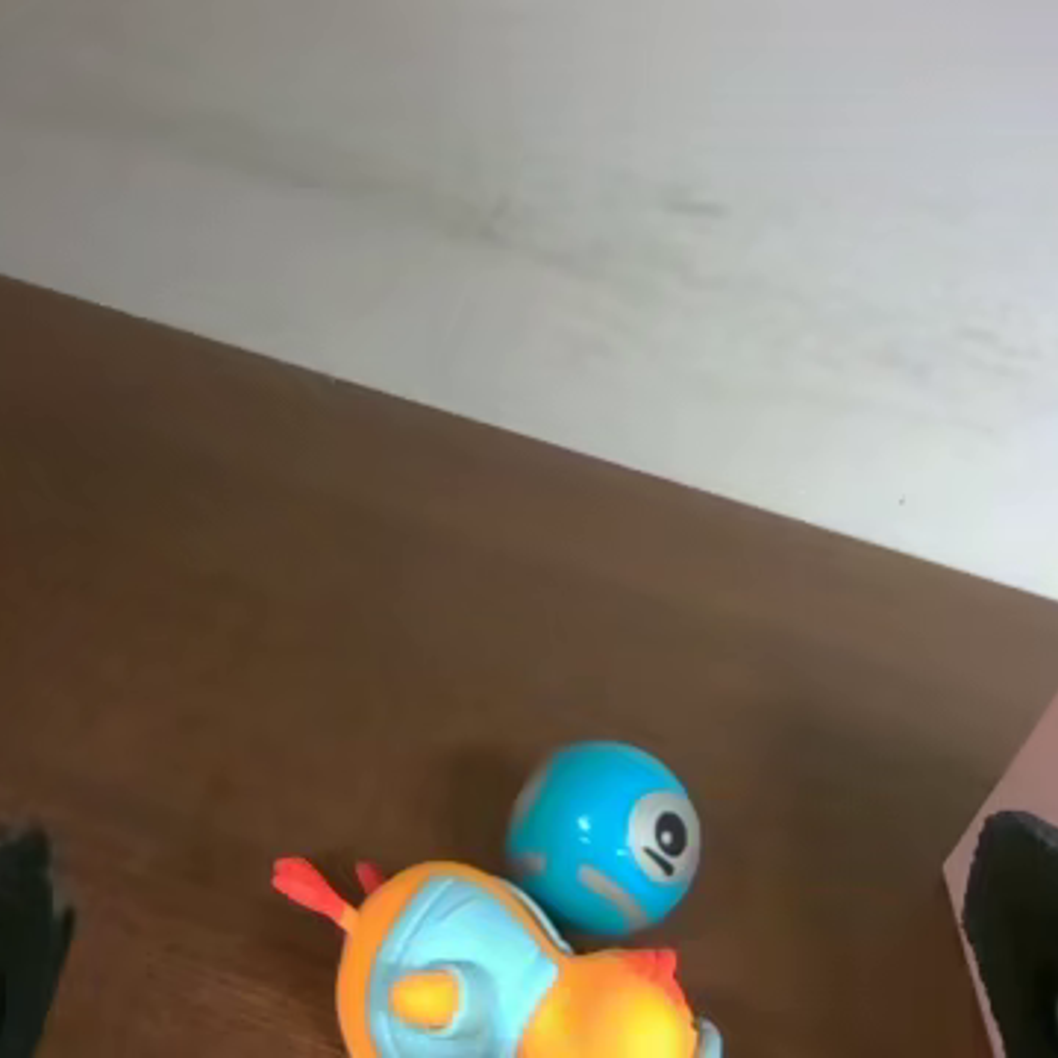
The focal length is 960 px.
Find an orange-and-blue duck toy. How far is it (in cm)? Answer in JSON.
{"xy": [468, 985], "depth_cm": 22.1}
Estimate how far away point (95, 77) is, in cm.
60.8
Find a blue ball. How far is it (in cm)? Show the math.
Location: (603, 821)
Edge pixels: (538, 772), (671, 905)
Span in the image = sqrt((671 - 538)**2 + (905 - 772)**2) = 188 px
Physical span ~ 5.3 cm
Depth = focal length * physical span / span in the image = 960 * 5.3 / 188 = 27.1 cm
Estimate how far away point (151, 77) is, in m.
0.599
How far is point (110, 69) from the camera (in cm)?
60.3
